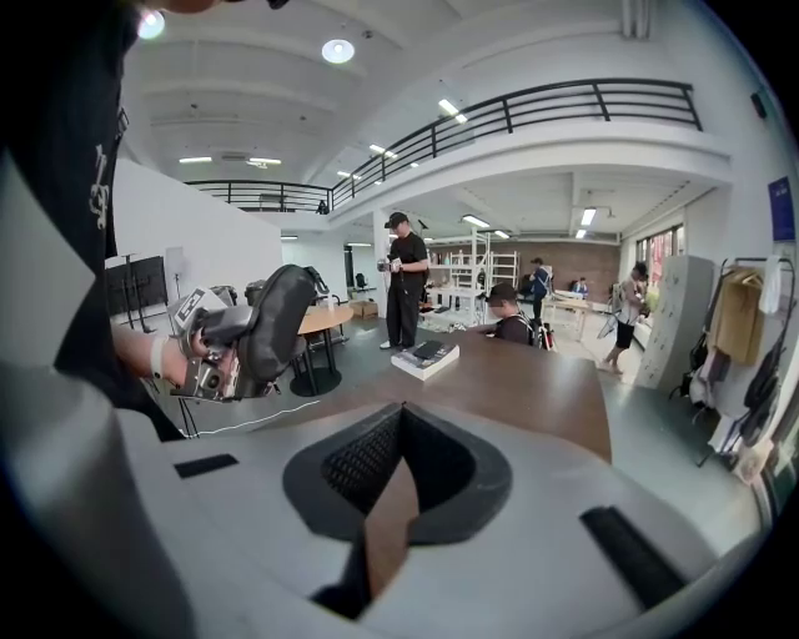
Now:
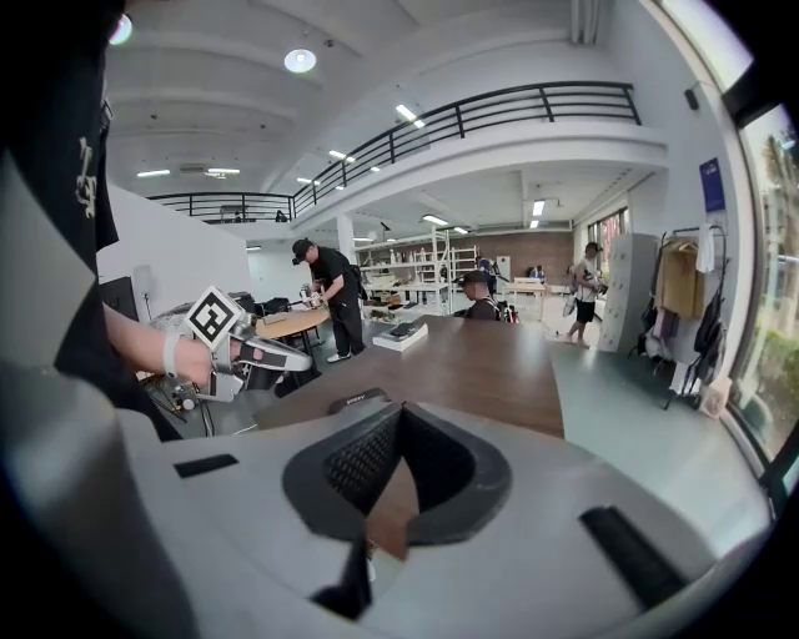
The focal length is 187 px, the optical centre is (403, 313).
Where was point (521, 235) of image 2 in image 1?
[565, 244]
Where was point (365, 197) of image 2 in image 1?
[403, 193]
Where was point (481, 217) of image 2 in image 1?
[524, 222]
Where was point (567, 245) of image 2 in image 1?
[613, 260]
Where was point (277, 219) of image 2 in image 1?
[319, 210]
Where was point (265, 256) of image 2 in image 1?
[300, 246]
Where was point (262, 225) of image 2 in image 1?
[300, 215]
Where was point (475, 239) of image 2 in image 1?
[516, 244]
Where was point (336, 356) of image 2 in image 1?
[360, 354]
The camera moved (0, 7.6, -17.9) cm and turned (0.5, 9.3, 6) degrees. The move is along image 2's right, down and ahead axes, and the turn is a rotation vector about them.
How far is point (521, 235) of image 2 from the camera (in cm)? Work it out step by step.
Same point in image 1: (565, 244)
Lens distortion: too large to triangulate
Depth ≈ 569.1 cm
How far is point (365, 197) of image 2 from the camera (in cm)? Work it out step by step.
Same point in image 1: (403, 193)
Lens distortion: too large to triangulate
Depth ≈ 319.0 cm
